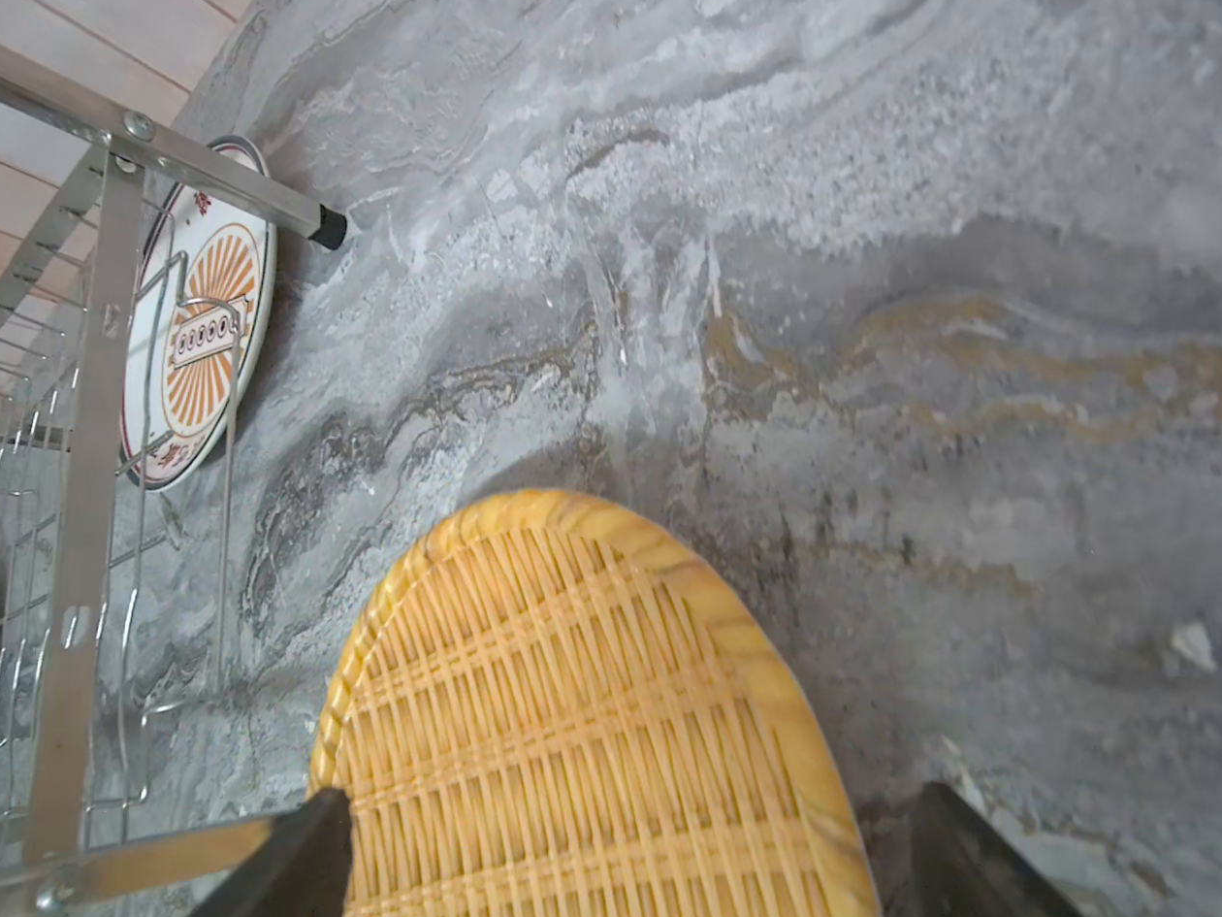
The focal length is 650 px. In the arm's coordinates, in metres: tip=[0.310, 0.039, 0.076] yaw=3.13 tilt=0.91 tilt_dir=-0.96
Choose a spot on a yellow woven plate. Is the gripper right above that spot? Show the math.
Yellow woven plate: pixel (611, 876)
Spot straight below the gripper: (759, 763)
Offset right in the image ≈ -0.045 m
Offset up in the image ≈ -0.030 m
Image right, in the arm's axes = (cos(yaw), sin(yaw)) = (cos(3.13), sin(3.13)) = (-1.000, 0.012)
Image up, in the arm's axes = (-sin(yaw), cos(yaw)) = (-0.012, -1.000)
Move = offset right * image right + offset up * image up = -0.045 * (-1.000, 0.012) + (-0.030) * (-0.012, -1.000) = (0.045, 0.029) m
Goal = tip + move = (0.310, 0.039) + (0.045, 0.029) = (0.355, 0.068) m
Distance to move = sqrt(0.045^2 + 0.029^2) = 0.054 m
Lined up (within 0.02 m)? 0.054 >= 0.02, so no
